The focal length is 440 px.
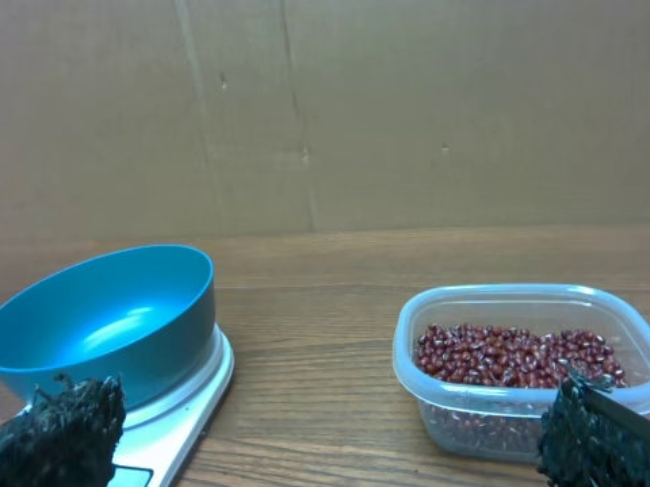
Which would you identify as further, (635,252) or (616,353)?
(635,252)

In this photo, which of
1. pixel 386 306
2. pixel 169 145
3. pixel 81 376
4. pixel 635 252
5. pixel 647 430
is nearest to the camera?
pixel 647 430

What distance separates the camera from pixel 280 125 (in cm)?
60.7

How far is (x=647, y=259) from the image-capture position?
0.473 meters

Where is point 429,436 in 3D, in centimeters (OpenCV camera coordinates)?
(7.0, 12.8, 28.9)

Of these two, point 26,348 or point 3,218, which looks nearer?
point 26,348

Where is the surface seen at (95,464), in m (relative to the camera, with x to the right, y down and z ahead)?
(-0.044, 0.043, 0.086)

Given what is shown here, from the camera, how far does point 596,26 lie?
0.479m

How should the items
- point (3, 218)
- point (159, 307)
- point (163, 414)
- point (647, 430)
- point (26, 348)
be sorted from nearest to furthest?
1. point (647, 430)
2. point (163, 414)
3. point (26, 348)
4. point (159, 307)
5. point (3, 218)

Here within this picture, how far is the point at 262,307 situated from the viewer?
488mm

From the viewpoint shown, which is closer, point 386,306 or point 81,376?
point 81,376

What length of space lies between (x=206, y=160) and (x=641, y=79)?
1.867 ft

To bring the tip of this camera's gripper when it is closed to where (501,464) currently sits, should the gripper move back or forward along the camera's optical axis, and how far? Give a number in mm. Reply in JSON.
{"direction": "forward", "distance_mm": 182}

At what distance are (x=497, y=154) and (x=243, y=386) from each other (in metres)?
0.419

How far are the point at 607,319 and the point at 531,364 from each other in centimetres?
6.8

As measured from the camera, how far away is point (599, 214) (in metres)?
0.563

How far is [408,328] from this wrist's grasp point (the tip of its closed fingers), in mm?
219

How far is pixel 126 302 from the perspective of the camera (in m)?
0.417

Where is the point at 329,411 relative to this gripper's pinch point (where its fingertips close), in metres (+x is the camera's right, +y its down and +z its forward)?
(0.001, 0.096, 0.244)

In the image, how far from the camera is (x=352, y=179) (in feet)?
2.025

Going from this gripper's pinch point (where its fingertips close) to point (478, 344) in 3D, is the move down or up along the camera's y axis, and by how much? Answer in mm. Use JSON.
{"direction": "down", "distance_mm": 37}

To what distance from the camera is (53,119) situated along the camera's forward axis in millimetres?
681

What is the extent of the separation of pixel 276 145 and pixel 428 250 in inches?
10.09

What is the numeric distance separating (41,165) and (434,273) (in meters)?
0.645

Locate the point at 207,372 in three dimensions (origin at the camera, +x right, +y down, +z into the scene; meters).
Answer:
(-0.092, 0.102, 0.351)

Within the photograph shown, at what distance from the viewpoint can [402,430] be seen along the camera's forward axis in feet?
1.025

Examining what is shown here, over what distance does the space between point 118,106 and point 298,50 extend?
0.936 feet
